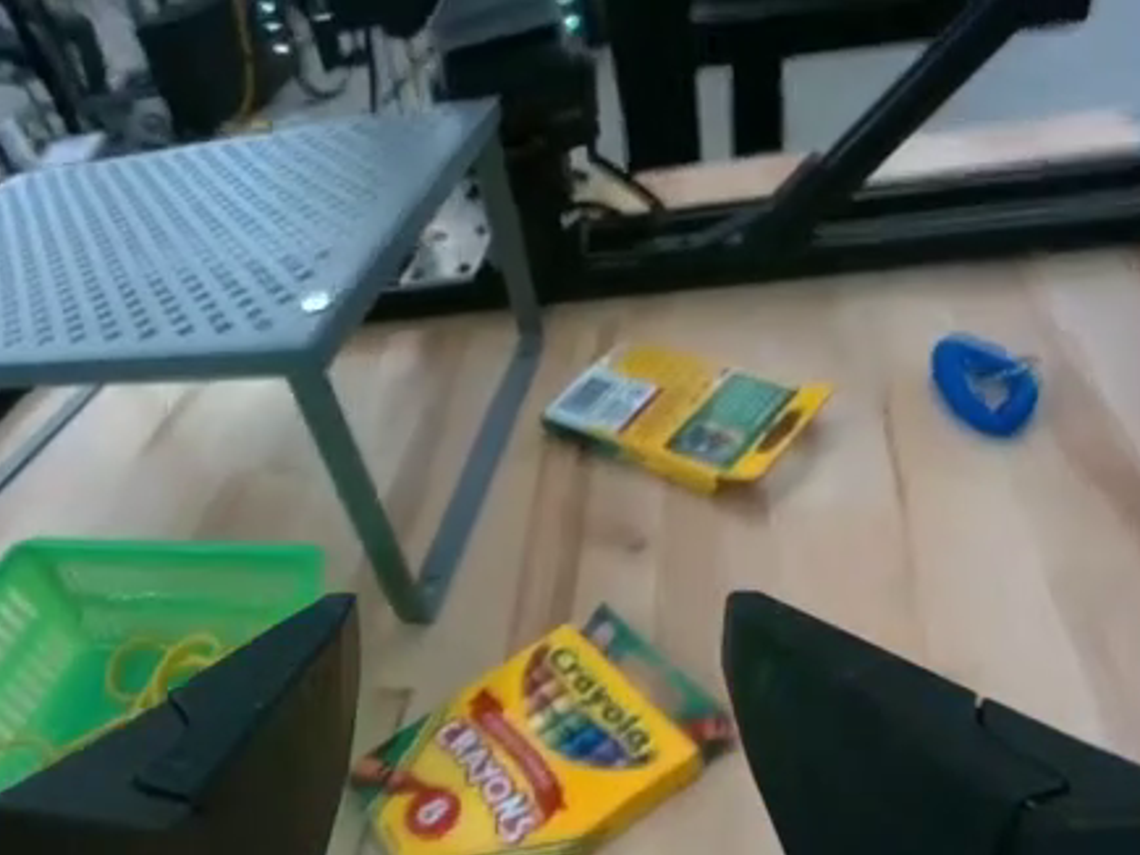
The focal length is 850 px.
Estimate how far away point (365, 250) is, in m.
0.30
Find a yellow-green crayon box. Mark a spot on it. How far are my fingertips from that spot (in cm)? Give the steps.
Where the fingertips would meet: pixel (547, 623), depth ≈ 11.0 cm
Yellow-green crayon box: pixel (522, 772), depth ≈ 27.2 cm
Ahead = object depth - fingertip depth = 27.2 - 11.0 = 16.2 cm
Right of the fingertips ≈ 0.7 cm
Down from the fingertips ≈ 7.6 cm
Straight-line distance = √(ahead² + right² + down²) = √(16.2² + 0.7² + 7.6²) = 17.9 cm
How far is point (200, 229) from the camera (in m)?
0.36
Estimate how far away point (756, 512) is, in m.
0.35
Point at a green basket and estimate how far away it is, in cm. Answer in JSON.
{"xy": [74, 601], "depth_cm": 36.5}
